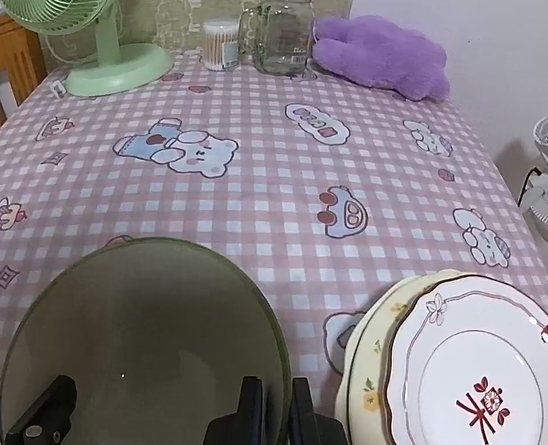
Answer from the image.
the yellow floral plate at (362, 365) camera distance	185 millimeters
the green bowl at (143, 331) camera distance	141 millimeters
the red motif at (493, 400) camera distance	188 millimeters
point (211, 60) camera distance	500 millimeters
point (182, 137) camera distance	381 millimeters
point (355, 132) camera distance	423 millimeters
